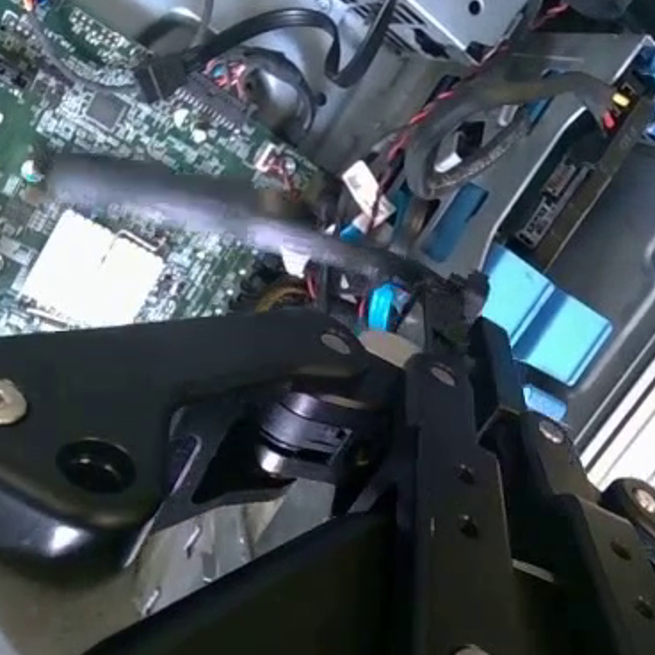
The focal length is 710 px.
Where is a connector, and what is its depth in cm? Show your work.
Pixel: (162, 75)
Opposite edges: (137, 86), (186, 69)
Size in pixels = √((186 - 137)² + (86 - 69)²) = 52 px
Real size ≈ 1.9 cm
Distance from the camera = focal length · real size / size in pixels = 710 · 1.9 / 52 = 25.9 cm
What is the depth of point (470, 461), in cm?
9.8
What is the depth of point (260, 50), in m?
0.283
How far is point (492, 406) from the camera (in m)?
0.127
